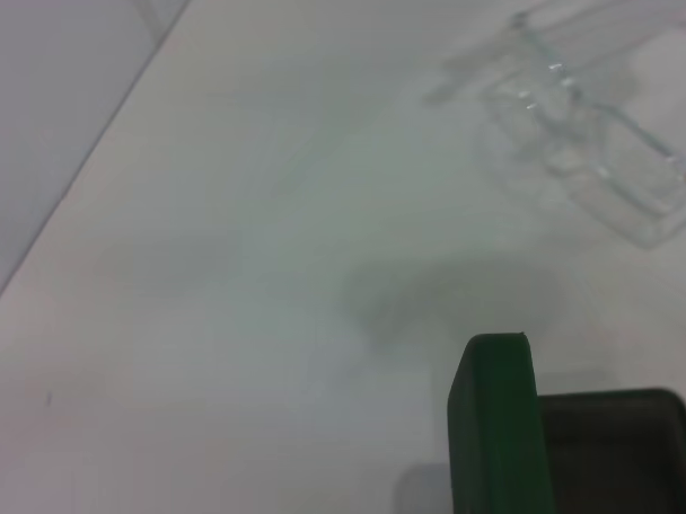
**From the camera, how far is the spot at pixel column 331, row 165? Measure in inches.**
16.3

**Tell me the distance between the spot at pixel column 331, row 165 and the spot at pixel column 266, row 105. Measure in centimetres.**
7.7

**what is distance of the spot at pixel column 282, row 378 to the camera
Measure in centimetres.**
34.1

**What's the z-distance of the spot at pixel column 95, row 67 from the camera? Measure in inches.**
17.7

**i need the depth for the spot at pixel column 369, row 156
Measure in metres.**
0.410

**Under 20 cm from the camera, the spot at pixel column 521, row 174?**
nope

